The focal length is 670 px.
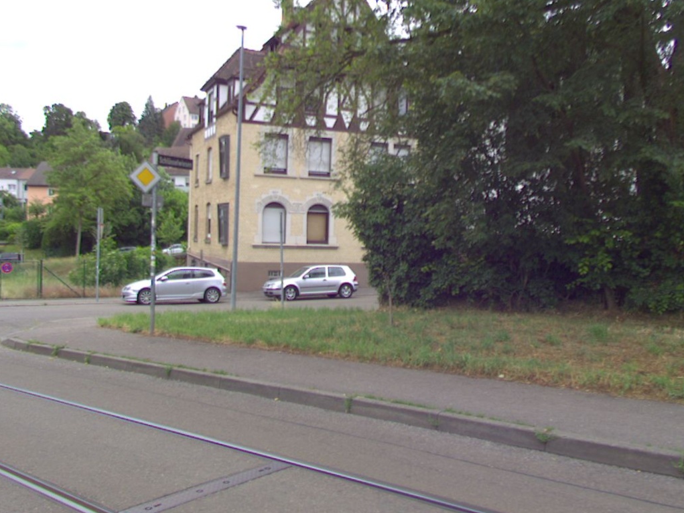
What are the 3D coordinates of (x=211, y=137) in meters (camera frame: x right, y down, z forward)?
(-7.00, -6.20, 35.58)

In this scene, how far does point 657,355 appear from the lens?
7.71 metres

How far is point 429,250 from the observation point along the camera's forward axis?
13322mm

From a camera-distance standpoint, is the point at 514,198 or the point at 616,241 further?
the point at 514,198

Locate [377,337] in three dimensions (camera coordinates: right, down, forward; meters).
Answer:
(0.52, 1.14, 9.72)

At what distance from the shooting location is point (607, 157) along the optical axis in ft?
36.0

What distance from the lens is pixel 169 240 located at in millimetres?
76105

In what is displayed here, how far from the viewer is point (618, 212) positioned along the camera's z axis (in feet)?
36.0

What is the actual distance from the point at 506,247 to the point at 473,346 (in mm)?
4426

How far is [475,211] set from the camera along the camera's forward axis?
12072 millimetres

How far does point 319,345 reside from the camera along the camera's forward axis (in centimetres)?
971

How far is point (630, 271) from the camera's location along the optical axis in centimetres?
1123

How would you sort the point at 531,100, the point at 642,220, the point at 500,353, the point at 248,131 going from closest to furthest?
the point at 500,353
the point at 531,100
the point at 642,220
the point at 248,131

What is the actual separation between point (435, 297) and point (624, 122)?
16.7 ft

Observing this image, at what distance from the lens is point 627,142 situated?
957cm

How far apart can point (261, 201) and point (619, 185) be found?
70.2ft

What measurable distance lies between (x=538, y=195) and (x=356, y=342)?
14.0ft

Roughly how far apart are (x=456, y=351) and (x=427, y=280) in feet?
16.8

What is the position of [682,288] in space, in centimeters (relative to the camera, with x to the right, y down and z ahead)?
(525, 47, 1043)

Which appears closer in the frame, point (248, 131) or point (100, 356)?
point (100, 356)

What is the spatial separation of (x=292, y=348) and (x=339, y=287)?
18714 mm

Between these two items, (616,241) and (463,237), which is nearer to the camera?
(616,241)

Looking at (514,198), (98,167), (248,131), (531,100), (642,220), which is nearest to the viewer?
(531,100)
